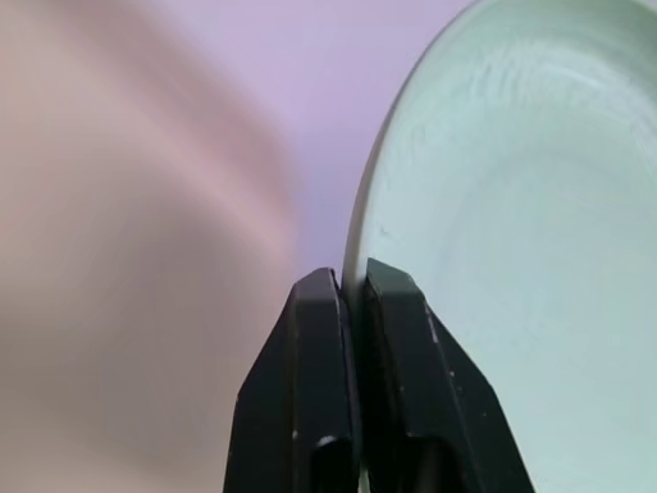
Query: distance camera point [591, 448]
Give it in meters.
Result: 0.140
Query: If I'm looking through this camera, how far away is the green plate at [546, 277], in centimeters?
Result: 14.3
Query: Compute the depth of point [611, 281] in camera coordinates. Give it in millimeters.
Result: 159
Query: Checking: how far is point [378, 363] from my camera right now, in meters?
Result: 0.071
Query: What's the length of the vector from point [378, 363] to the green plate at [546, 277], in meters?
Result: 0.089
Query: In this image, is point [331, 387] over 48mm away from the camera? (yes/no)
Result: Yes.
